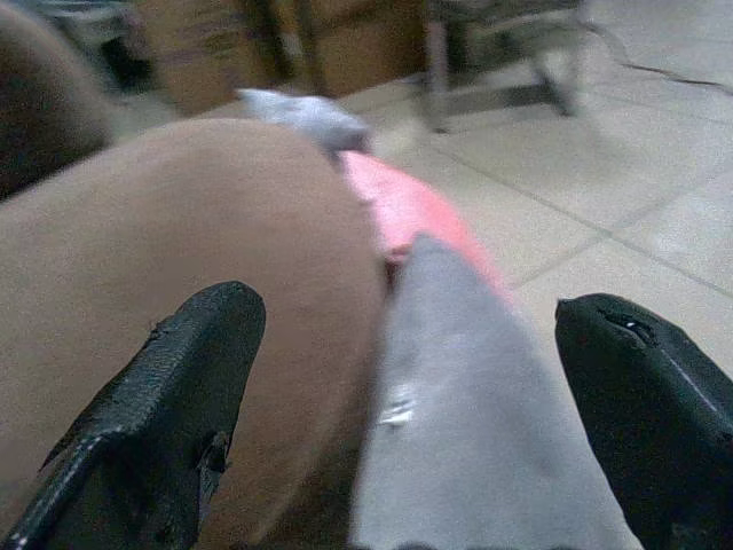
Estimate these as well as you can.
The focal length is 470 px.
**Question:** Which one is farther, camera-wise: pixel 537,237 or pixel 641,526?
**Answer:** pixel 537,237

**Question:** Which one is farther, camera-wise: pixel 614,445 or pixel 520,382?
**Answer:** pixel 520,382

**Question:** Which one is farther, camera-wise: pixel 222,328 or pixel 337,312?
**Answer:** pixel 337,312

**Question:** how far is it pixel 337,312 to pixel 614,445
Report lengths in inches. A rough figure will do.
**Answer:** approx. 10 inches

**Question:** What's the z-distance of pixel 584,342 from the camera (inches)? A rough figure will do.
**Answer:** approx. 4 inches

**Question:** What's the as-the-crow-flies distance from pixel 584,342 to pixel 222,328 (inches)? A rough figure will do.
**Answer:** approx. 3 inches

